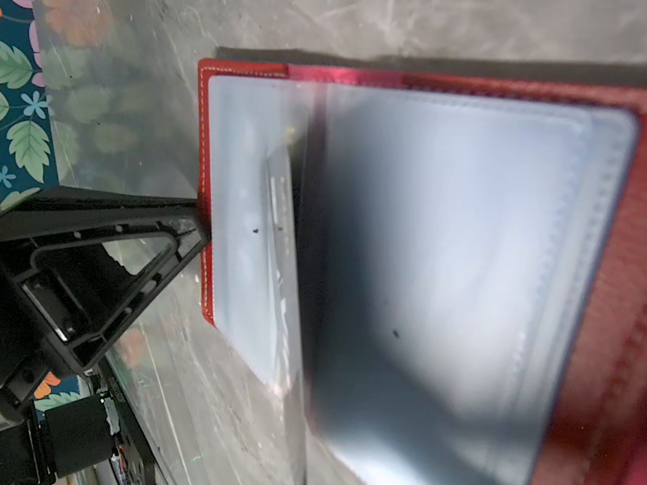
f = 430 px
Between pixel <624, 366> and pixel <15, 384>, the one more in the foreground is pixel <624, 366>.
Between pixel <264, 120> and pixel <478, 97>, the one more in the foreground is pixel <478, 97>.
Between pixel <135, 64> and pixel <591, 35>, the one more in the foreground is pixel <591, 35>.
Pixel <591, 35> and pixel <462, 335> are 5 centimetres apart.
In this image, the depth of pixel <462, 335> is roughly 9 centimetres.
